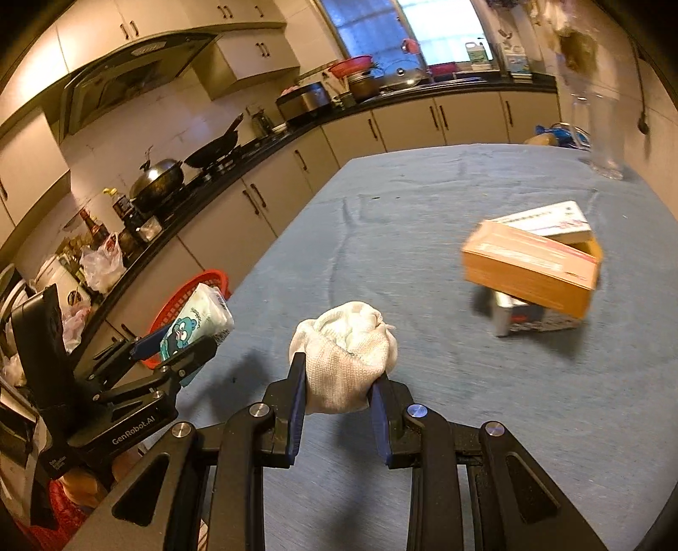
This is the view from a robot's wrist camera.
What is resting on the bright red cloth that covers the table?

The table's cloth is blue, not red, and a small pile of boxes is resting on it.

Estimate the distance between the camera and the white rag at <345, 365>. Give it in centimeters. Just the number.

10.4

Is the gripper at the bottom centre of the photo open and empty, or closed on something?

It is closed on a bundled-up white cloth.

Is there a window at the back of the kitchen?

Yes, there is a window above the far counter.

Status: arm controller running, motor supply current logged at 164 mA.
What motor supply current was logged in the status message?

164 mA

